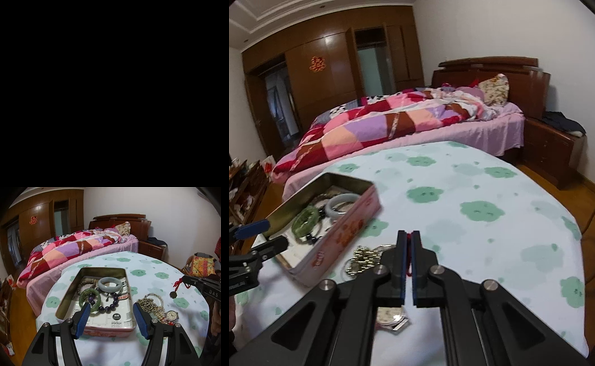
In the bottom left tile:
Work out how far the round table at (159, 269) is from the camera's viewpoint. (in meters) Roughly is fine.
The camera is 0.34 m from the round table at (159, 269).
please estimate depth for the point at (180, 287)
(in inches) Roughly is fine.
10 in from the camera.
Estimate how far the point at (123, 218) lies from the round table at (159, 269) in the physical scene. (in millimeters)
About 1941 mm, straight-line.
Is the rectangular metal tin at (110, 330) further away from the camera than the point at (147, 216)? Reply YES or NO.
NO
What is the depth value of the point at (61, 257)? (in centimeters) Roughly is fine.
Its depth is about 70 cm.
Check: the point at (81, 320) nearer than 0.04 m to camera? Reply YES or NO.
NO
